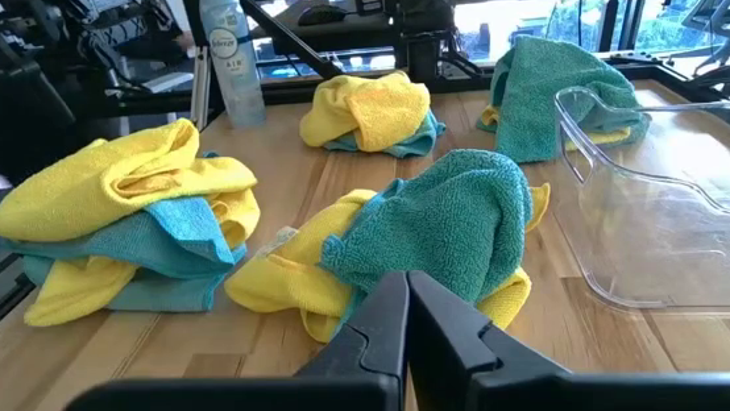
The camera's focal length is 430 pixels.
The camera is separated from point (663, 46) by 3.389 m.
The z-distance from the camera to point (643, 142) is 0.498 m.
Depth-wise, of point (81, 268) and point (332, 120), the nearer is point (81, 268).
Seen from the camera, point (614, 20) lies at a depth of 2.705 m.
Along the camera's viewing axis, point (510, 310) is 0.281 m out.
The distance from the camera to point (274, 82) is 0.817 m.
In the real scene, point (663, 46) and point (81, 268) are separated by 4.219 m, point to point.
